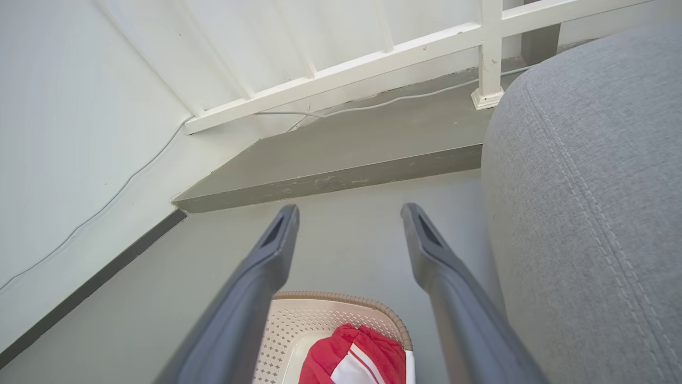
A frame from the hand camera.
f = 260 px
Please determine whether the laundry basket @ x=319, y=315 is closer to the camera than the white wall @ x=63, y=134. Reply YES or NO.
YES
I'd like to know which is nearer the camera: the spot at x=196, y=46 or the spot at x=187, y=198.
The spot at x=196, y=46
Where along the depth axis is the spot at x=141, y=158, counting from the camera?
Roughly 77.2 cm
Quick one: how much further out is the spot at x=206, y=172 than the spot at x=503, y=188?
Roughly 64.6 cm
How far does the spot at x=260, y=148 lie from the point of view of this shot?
Roughly 91.0 cm
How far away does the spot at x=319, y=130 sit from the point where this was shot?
Roughly 83.5 cm
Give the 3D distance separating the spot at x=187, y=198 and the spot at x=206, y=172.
Roughly 10.8 cm
